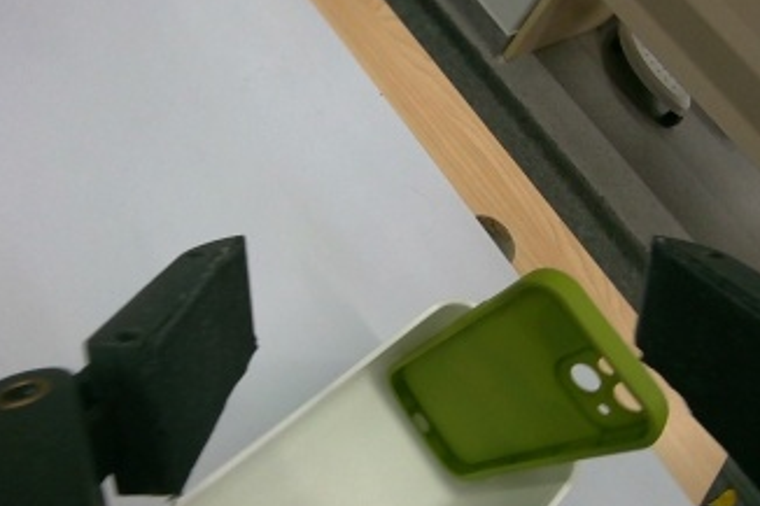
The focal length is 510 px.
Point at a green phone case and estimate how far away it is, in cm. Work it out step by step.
Location: (525, 378)
Endpoints: (468, 311), (574, 459)
Apparent size = sqrt((574 - 468)^2 + (459 - 311)^2) = 182 px
Real size: about 7.6 cm
Distance = focal length * real size / apparent size = 510 * 7.6 / 182 = 21.3 cm
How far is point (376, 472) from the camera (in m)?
0.278
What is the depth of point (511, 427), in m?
0.242
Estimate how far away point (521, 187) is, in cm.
45.6
